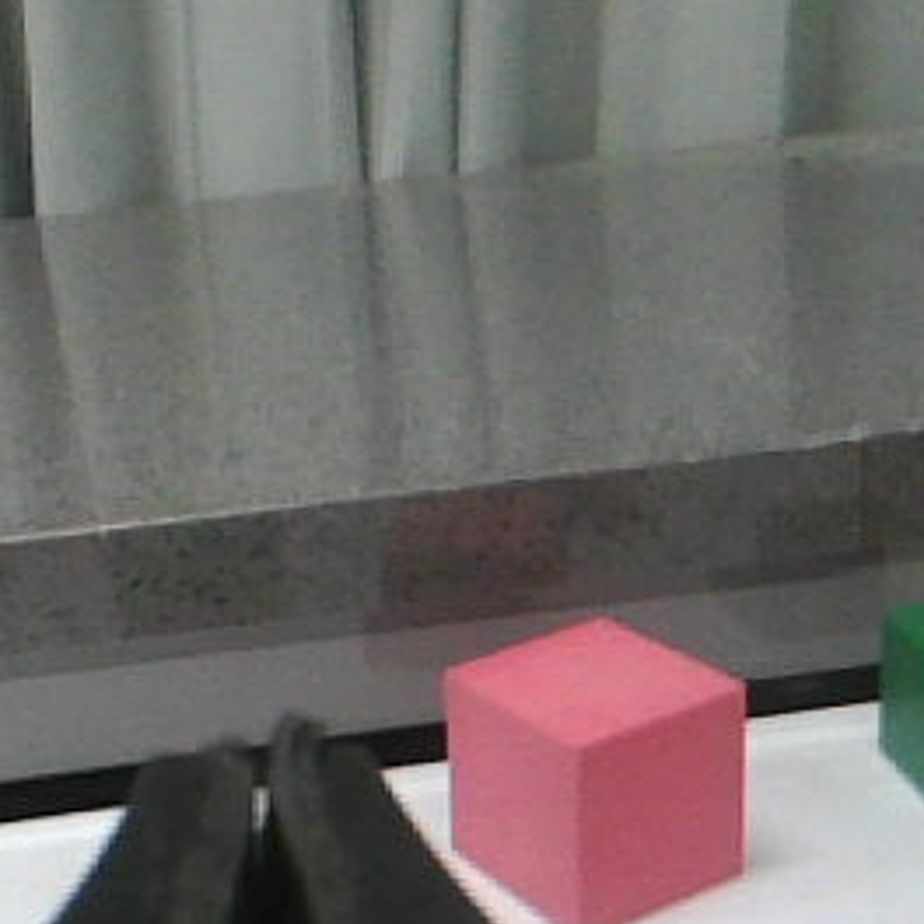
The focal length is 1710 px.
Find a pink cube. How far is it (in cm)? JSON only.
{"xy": [589, 736], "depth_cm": 45.5}
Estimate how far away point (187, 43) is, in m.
1.12
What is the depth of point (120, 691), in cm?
55.5
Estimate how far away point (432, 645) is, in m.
0.56
